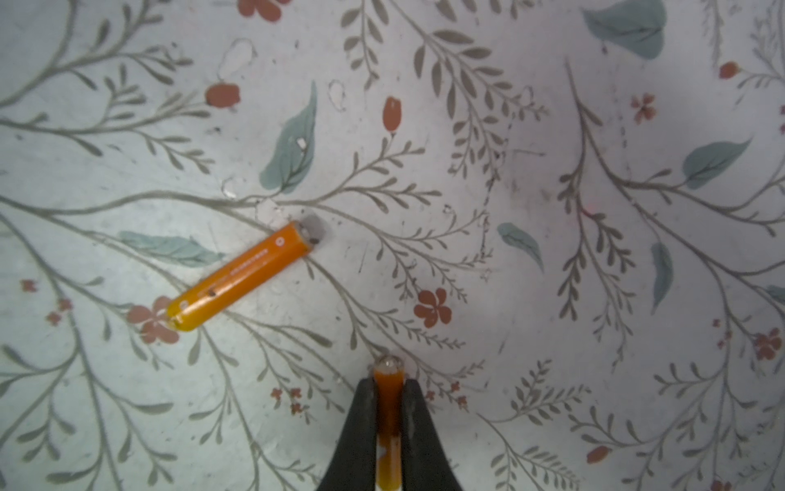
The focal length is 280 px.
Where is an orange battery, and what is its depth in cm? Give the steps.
Pixel: (263, 261)
Opposite edges: (170, 323), (306, 232)
Span in the image = sqrt((306 - 170)**2 + (323 - 232)**2) = 164 px
True span ~ 4.4 cm
Depth = focal length * true span / span in the image = 280 * 4.4 / 164 = 7.5 cm
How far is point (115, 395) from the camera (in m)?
0.086
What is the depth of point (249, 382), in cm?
9.2
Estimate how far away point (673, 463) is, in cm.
12.8
